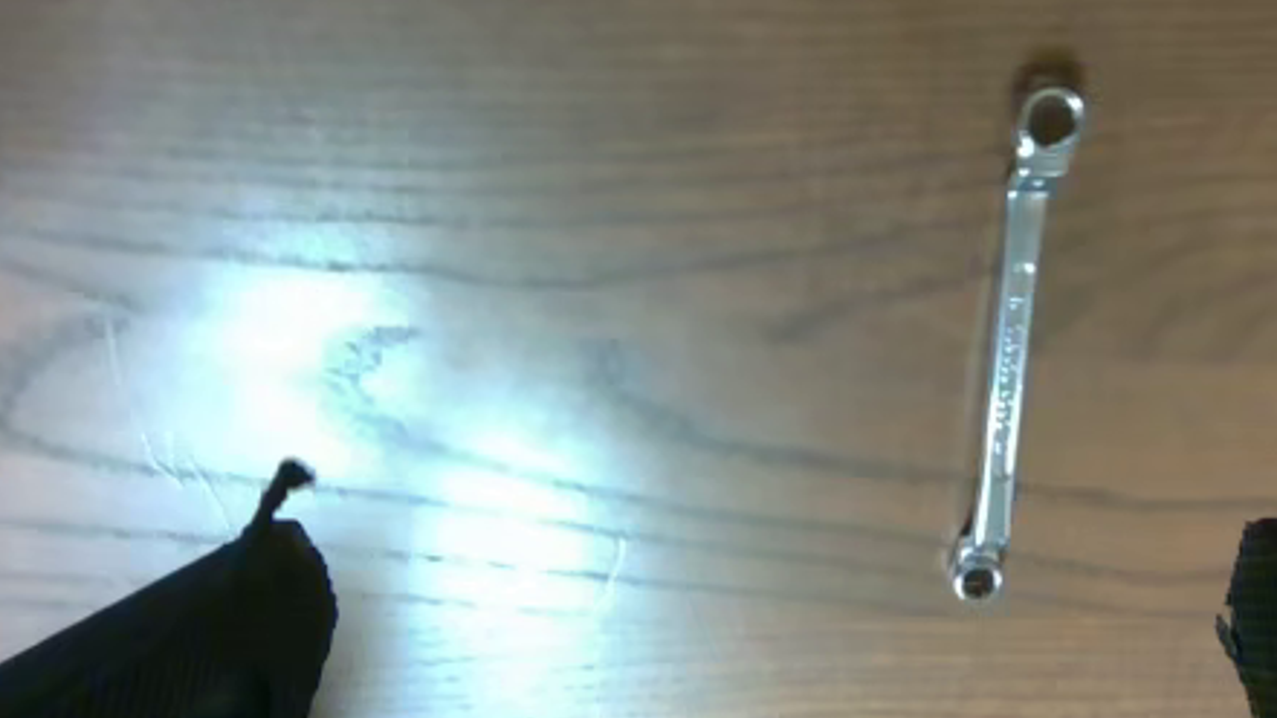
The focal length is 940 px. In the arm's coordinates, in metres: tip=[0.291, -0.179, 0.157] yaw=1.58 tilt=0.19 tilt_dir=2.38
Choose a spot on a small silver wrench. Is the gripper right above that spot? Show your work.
Small silver wrench: pixel (1052, 123)
Where the gripper would land: (691, 202)
Offset right in the picture ~ 0.096 m
Offset up in the picture ~ 0.022 m
Picture right, in the arm's axes = (cos(yaw), sin(yaw)) = (cos(1.58), sin(1.58)) = (-0.009, 1.000)
Picture up, in the arm's axes = (-sin(yaw), cos(yaw)) = (-1.000, -0.009)
Move = offset right * picture right + offset up * picture up = 0.096 * (-0.009, 1.000) + 0.022 * (-1.000, -0.009) = (-0.023, 0.096) m
New position = tip + move = (0.291, -0.179) + (-0.023, 0.096) = (0.268, -0.083) m
Distance to move = sqrt((-0.023)**2 + 0.096**2) = 0.099 m
Lined up (within 0.02 m)? 0.099 >= 0.02, so no
